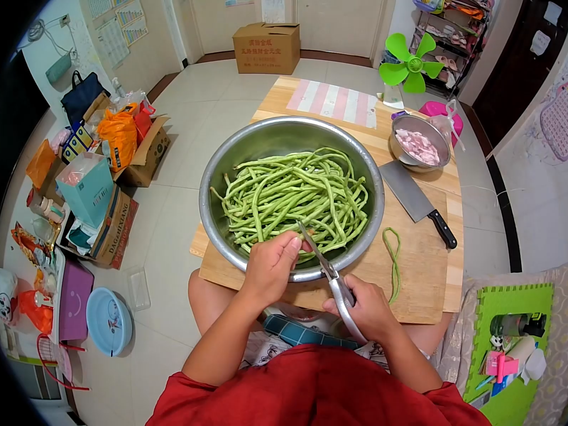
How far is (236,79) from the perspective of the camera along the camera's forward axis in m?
1.69

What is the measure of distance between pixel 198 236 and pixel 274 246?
0.971 feet

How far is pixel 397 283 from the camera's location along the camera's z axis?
409 mm

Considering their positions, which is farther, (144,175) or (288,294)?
(144,175)

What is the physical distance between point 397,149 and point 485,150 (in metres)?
1.77

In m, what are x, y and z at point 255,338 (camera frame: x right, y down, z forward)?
(-0.073, 0.288, 0.443)

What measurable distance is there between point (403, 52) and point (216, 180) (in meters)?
0.68

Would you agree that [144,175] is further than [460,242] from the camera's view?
Yes

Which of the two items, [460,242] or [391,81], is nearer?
[460,242]

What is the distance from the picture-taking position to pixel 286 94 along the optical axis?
0.69m

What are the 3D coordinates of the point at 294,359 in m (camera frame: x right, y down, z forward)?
(0.012, 0.277, 0.346)

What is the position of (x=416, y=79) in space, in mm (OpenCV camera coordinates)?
(441, -466, 542)

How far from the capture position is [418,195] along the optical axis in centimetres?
49.8

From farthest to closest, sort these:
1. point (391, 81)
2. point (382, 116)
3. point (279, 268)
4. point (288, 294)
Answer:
point (382, 116) → point (391, 81) → point (288, 294) → point (279, 268)

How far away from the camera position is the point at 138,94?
3.102 feet

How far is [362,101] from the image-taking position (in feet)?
2.23

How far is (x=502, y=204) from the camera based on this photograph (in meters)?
1.01

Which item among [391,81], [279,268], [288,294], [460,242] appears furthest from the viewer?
[391,81]

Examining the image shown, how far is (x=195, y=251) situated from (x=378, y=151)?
1.844ft

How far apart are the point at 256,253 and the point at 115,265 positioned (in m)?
1.25

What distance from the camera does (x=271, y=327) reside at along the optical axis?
2.112 ft

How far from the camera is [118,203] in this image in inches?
37.29

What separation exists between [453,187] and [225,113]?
1.49 meters
